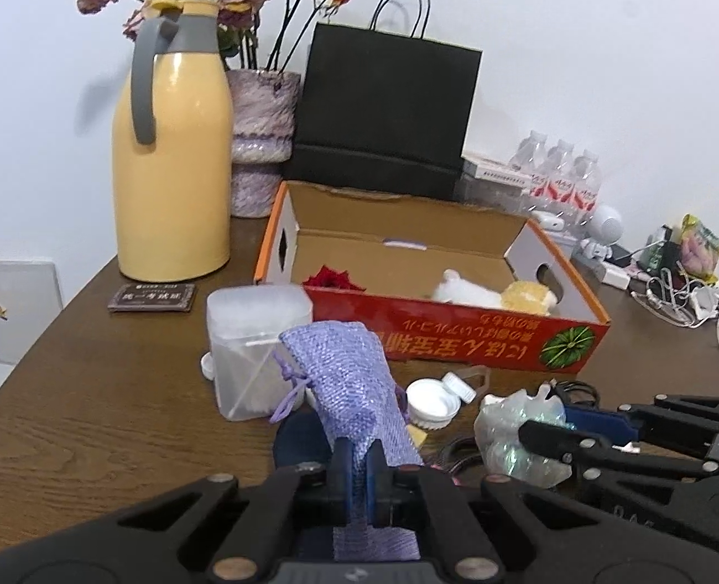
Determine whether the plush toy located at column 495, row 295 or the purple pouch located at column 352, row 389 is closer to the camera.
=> The purple pouch.
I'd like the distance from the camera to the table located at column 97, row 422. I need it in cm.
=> ~24 cm.
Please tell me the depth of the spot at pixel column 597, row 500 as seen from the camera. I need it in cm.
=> ~13 cm.
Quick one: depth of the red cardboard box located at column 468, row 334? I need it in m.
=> ~0.34 m.
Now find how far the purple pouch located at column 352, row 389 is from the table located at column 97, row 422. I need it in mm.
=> ~211 mm.
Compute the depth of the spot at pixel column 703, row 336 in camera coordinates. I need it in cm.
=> ~58 cm.
